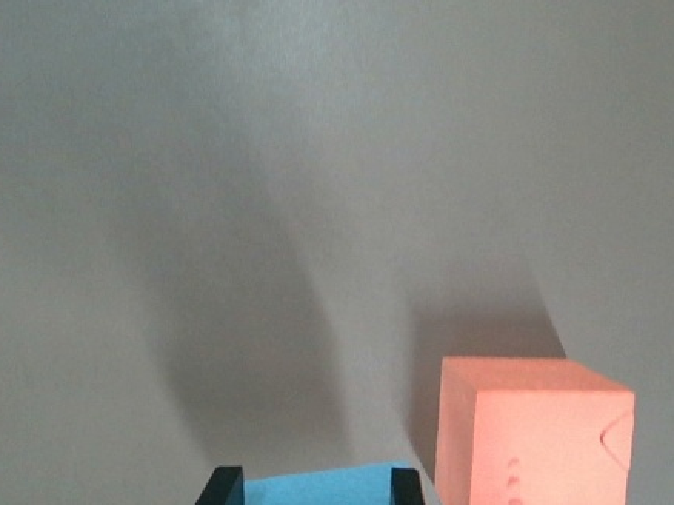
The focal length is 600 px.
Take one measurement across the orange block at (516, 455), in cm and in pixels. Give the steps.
True size: about 7.8 cm
Edges: (437, 454), (630, 458)
Apparent size = sqrt((630 - 437)^2 + (458 - 454)^2) = 193 px
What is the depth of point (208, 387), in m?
0.267
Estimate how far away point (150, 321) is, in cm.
26.2
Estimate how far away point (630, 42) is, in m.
0.263
